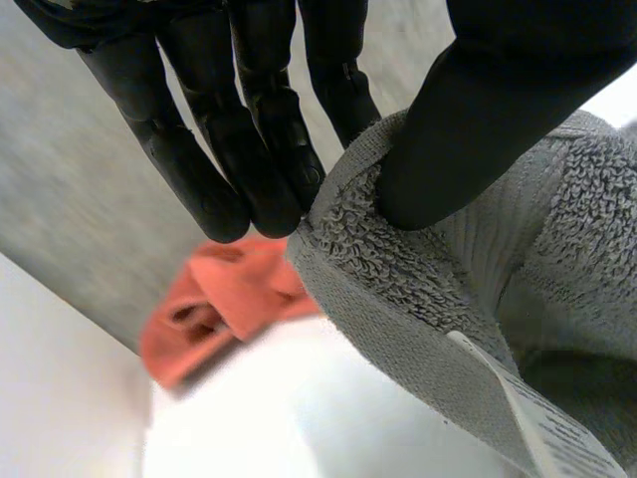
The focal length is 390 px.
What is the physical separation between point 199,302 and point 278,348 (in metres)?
0.104

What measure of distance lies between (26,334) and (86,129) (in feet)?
0.876

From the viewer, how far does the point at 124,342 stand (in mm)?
613

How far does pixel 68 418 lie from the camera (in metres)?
0.411

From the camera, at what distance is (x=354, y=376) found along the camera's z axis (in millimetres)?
350

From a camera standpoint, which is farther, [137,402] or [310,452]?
[137,402]

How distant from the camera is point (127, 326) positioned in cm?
61.1

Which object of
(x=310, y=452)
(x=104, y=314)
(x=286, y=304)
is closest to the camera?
(x=310, y=452)

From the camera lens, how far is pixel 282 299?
17.79 inches

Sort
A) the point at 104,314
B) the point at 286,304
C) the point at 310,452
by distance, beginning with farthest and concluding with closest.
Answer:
the point at 104,314
the point at 286,304
the point at 310,452

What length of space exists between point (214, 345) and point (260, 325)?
6.1 centimetres

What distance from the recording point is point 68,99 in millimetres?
500

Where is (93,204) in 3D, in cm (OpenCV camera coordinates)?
(-31.8, -5.3, 54.5)

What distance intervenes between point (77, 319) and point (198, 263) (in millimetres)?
238

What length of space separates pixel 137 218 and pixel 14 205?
0.151 metres

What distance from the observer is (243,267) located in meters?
0.448

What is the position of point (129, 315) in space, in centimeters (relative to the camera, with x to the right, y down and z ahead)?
(-29.7, 11.4, 60.8)

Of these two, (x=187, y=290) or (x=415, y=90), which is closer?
(x=187, y=290)

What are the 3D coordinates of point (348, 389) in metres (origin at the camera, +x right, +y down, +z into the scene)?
(0.026, 0.131, 0.345)

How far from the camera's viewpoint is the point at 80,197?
538mm

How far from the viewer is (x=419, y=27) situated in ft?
2.095

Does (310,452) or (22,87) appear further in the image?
(22,87)

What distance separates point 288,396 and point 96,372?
0.286m
